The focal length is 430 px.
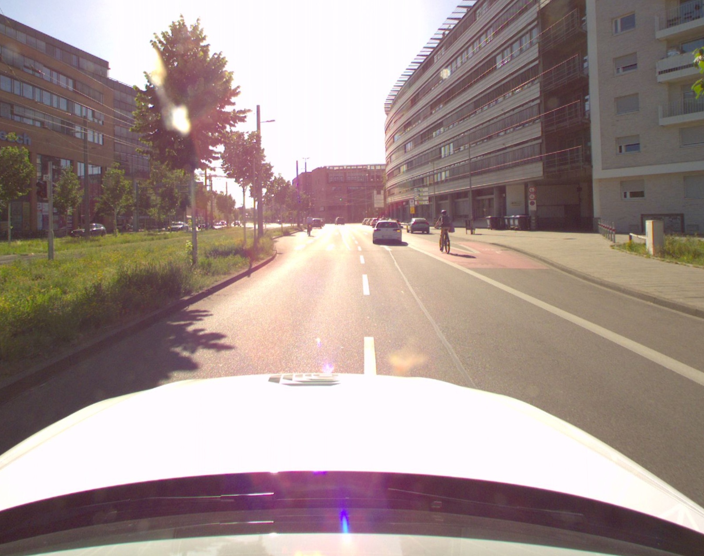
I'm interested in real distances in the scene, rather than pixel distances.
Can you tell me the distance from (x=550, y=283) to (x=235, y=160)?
15.4 m

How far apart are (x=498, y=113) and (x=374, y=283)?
38398 mm

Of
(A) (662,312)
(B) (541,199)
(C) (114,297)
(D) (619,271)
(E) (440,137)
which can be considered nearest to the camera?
(C) (114,297)

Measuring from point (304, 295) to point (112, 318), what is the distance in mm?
3616

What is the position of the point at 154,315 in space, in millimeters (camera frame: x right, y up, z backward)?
(-2849, -541, -5996)

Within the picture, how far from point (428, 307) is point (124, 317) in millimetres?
4783

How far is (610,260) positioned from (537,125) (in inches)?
1045

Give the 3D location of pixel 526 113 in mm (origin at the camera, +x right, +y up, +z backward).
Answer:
(14963, 14184, -37873)

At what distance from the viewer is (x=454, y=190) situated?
53996 mm

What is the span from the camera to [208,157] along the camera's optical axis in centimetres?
1028

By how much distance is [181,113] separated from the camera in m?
9.34

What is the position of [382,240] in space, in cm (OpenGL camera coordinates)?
(167, 226, -2602)

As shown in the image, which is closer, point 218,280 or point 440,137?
point 218,280

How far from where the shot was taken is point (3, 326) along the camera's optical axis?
5004 millimetres

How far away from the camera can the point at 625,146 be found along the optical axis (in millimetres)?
31145

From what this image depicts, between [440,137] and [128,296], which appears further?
[440,137]

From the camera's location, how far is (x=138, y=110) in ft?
33.7

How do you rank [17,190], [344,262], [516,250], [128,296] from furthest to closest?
[17,190], [516,250], [344,262], [128,296]

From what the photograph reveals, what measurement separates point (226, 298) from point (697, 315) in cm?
748

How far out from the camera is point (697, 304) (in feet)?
25.4

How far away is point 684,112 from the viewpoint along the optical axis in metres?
28.8

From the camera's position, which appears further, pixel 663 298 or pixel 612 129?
pixel 612 129

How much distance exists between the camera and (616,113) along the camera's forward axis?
102 feet
